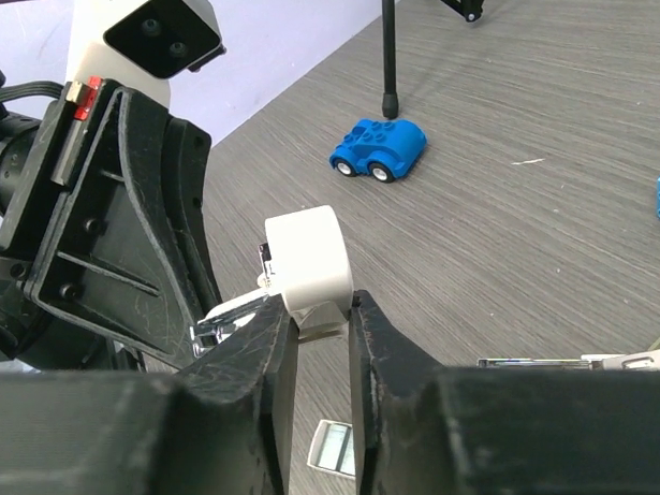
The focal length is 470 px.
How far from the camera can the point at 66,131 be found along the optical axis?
0.651 feet

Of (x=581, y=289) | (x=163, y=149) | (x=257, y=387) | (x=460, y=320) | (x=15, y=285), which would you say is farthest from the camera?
(x=15, y=285)

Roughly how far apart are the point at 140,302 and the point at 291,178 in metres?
0.36

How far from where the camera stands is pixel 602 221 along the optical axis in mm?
314

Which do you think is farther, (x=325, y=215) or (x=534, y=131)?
(x=534, y=131)

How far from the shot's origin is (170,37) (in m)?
0.22

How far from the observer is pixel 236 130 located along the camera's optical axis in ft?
2.26

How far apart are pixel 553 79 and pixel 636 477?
477 mm

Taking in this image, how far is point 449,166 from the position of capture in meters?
0.42

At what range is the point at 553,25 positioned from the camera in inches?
19.27

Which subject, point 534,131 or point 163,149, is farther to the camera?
point 534,131

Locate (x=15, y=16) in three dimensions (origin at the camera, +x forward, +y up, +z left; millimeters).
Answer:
(572, 287, 391)

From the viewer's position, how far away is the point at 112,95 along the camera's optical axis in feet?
0.65

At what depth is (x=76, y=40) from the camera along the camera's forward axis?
0.676 ft

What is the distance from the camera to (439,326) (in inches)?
12.64

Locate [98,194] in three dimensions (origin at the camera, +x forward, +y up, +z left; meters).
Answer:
(0.199, 0.023, 0.099)

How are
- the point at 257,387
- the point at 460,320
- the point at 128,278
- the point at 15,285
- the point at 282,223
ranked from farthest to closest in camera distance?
the point at 15,285 > the point at 460,320 > the point at 128,278 > the point at 282,223 > the point at 257,387

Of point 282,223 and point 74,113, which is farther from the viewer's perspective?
point 74,113

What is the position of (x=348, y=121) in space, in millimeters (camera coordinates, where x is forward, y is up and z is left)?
(554, 150, -22)

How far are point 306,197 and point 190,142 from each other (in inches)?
10.75

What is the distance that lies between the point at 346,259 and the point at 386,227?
0.30 m

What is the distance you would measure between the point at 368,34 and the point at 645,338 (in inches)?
23.02

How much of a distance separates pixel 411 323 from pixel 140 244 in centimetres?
20.4
